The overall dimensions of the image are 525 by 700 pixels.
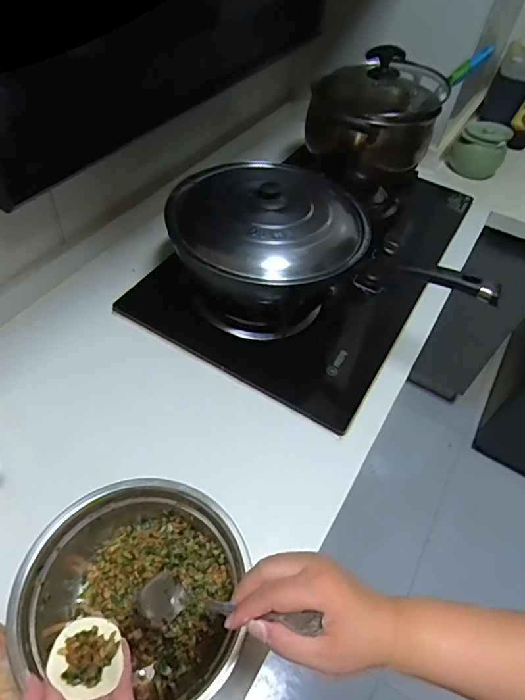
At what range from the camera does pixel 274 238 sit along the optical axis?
25.95 inches

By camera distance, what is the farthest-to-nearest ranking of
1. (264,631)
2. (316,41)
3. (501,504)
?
1. (501,504)
2. (316,41)
3. (264,631)

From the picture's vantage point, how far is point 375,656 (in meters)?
0.336

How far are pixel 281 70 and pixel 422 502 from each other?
1.388 meters

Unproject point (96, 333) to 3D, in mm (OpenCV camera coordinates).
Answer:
(-264, -27, 751)

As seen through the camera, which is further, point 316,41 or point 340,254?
point 316,41

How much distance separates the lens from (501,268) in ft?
3.898

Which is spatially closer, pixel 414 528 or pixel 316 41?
pixel 316 41

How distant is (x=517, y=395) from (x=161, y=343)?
1304 millimetres

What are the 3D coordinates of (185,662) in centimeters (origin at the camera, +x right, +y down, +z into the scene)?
(-8.1, 32.6, 49.3)

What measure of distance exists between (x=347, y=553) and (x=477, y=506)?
469mm

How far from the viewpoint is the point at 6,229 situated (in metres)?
0.844

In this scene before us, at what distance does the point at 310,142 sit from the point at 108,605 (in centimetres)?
85.6

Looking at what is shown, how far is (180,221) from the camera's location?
680 mm

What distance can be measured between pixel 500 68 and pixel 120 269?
1.216 meters

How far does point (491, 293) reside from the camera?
59.2 centimetres

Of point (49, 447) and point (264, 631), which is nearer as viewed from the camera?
point (264, 631)

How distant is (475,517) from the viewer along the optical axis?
5.150 feet

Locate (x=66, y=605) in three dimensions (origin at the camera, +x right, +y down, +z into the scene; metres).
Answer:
(-0.214, 0.278, 0.514)

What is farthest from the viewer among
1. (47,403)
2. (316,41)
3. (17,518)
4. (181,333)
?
(316,41)

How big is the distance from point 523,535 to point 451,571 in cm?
26.2

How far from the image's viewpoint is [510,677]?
0.330 meters

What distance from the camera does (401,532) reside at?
1.642 metres
